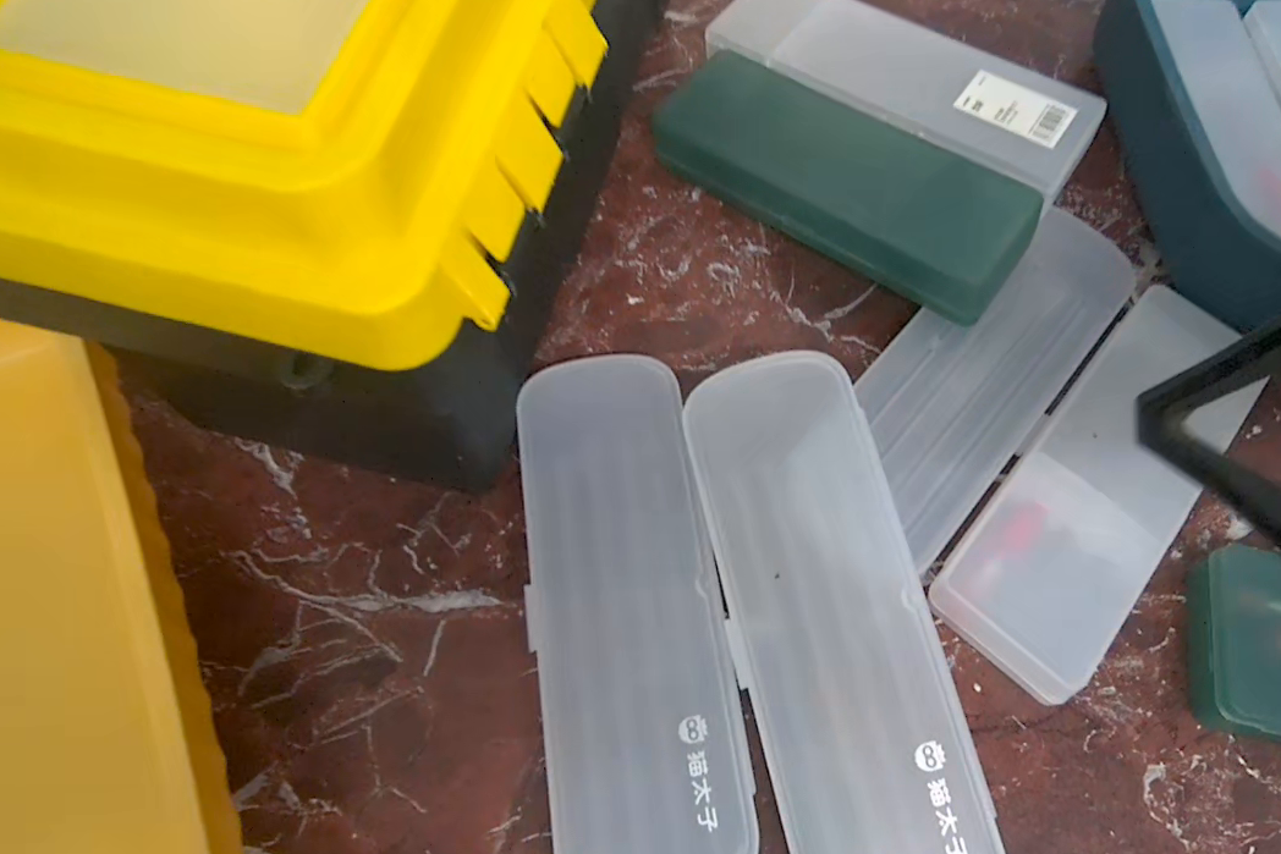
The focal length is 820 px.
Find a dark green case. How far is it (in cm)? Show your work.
Location: (921, 220)
Endpoints: (674, 95), (1015, 266)
Size in pixels = √((1015 − 674)² + (266 − 95)²) = 381 px
Physical size ≈ 19.5 cm
Distance = focal length × physical size ÷ size in pixels = 820 × 19.5 ÷ 381 = 42.0 cm
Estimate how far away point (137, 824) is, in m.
0.30
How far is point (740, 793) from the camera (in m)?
0.31
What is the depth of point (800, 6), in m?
0.47
